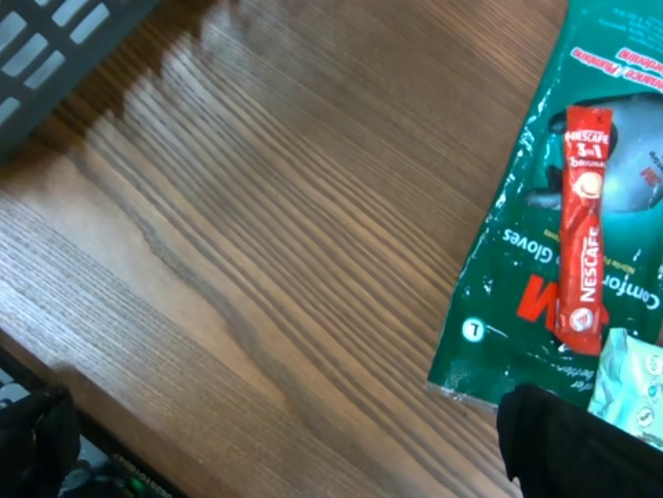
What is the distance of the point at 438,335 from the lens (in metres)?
0.304

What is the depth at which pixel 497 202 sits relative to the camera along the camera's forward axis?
0.297m

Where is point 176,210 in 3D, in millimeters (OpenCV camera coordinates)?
(-104, -25, 292)

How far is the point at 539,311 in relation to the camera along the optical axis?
29.2cm

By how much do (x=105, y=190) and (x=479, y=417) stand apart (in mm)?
292

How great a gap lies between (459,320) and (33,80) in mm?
288

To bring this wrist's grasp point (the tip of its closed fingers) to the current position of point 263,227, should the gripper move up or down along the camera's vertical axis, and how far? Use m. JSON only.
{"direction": "up", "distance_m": 0.048}

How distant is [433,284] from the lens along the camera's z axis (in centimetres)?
30.5

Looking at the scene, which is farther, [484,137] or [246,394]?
[484,137]

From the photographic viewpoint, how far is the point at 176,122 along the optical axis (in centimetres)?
29.4

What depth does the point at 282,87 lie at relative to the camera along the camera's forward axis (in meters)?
0.302

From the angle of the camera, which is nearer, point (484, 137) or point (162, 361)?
point (162, 361)

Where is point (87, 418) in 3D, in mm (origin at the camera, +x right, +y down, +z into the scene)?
(-161, 112, 282)

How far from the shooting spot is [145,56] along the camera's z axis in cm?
29.4

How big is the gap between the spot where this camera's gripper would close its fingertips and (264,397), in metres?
0.211

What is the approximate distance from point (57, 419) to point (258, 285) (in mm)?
212

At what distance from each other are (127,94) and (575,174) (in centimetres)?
29.6

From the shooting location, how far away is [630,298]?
0.986 feet

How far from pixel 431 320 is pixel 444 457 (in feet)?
0.297

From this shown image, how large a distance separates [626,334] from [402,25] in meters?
0.245

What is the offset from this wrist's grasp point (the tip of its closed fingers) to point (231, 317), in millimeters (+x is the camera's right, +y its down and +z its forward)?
(-58, 11, 198)

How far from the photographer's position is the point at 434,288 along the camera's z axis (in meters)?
0.305

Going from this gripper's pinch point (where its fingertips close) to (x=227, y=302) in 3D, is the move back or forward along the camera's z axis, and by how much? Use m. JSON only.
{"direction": "forward", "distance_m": 0.198}

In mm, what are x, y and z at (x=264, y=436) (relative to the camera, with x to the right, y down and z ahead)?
(-44, 123, 292)
